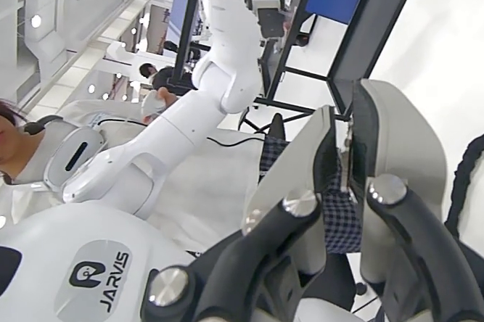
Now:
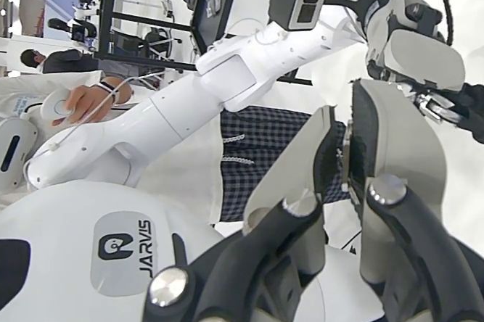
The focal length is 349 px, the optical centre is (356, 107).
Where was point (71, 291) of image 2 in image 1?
[37, 309]
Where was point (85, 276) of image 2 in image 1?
[51, 298]
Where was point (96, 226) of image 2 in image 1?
[78, 251]
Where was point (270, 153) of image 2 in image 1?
hidden
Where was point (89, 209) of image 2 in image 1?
[81, 233]
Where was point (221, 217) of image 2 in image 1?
hidden
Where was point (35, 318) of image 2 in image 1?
out of view
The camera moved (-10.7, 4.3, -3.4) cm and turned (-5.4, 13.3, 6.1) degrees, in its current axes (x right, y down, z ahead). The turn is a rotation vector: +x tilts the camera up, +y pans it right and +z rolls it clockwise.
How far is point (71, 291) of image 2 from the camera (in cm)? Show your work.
Match in image 1: (37, 309)
Lens distortion: too large to triangulate
Depth by eye ≈ 29.5 cm
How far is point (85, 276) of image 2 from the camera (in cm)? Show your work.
Match in image 1: (51, 298)
Lens distortion: too large to triangulate
Depth by eye ≈ 30.9 cm
